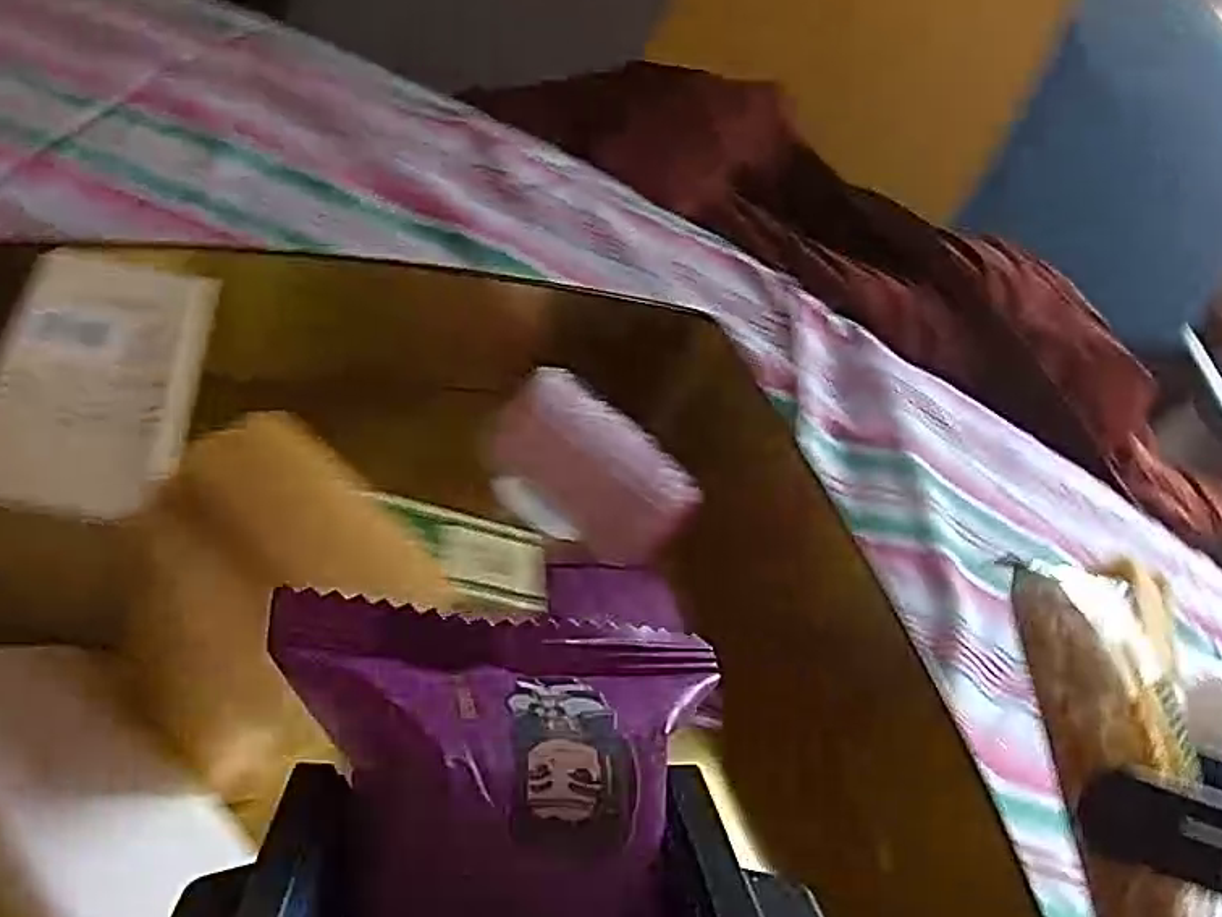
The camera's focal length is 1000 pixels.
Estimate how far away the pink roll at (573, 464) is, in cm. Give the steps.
Real size ≈ 6.6 cm
Endpoints: (505, 410), (667, 539)
Apparent size = sqrt((667 - 505)^2 + (539 - 410)^2) = 207 px
Depth = focal length * real size / apparent size = 1000 * 6.6 / 207 = 31.9 cm
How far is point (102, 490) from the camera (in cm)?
21.2
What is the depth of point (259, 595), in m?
0.182
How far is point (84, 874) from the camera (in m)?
0.166
